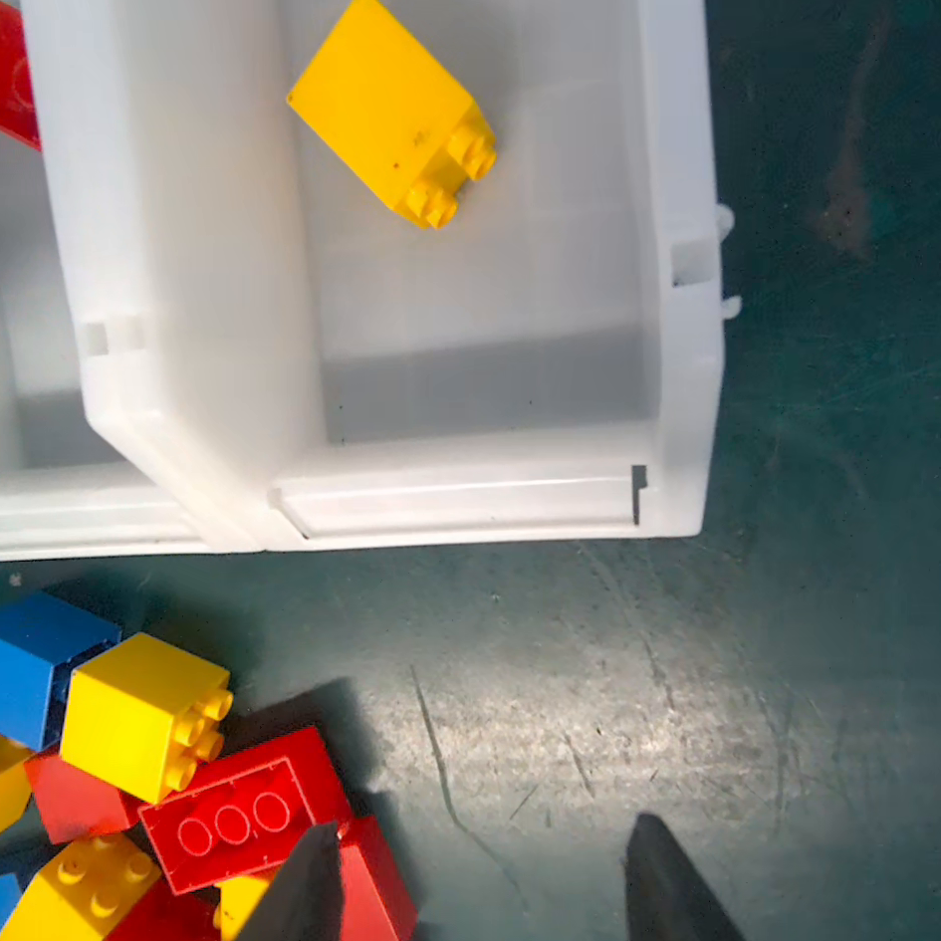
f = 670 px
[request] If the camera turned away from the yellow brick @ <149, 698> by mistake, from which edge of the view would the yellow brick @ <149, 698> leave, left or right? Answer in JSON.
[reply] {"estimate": "left"}
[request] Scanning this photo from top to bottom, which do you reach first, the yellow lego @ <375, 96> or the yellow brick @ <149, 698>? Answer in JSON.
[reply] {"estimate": "the yellow lego"}
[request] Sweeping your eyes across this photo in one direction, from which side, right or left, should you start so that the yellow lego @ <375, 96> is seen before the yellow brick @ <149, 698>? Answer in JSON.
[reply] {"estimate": "right"}
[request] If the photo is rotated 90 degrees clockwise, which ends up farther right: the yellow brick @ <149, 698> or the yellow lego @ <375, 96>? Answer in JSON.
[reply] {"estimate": "the yellow lego"}
